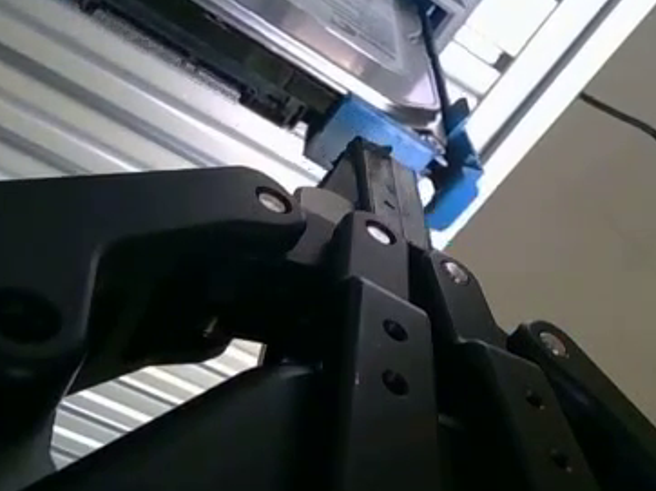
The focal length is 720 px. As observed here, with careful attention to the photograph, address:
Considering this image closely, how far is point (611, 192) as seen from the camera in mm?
1327

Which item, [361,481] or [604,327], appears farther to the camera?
[604,327]

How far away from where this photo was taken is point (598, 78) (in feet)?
3.92

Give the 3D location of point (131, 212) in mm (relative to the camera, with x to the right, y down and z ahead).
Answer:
(-25, -4, 93)

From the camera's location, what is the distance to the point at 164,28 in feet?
0.54

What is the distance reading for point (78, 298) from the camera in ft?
0.26

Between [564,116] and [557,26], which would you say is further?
[564,116]

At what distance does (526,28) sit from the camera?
0.32 meters

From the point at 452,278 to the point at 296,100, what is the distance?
0.230 feet

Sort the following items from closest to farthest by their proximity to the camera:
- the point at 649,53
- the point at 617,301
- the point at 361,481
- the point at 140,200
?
the point at 361,481
the point at 140,200
the point at 649,53
the point at 617,301

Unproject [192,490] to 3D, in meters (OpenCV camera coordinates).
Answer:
(-0.013, 0.023, 0.070)

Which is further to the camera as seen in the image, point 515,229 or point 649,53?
point 515,229

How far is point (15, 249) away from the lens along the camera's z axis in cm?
7.9

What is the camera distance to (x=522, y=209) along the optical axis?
4.421 feet

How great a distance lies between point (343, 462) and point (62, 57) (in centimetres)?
31.0

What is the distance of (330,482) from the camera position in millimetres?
69

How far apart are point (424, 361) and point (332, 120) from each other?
9.3 centimetres

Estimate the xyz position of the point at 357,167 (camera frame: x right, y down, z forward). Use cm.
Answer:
(0.6, -1.6, 15.0)

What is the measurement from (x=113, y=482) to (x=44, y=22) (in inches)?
12.01

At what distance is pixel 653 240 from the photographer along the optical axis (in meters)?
1.39

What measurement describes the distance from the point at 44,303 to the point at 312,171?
0.30 m

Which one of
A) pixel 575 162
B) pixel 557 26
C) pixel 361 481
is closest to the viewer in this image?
pixel 361 481

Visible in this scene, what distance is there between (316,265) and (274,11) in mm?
87
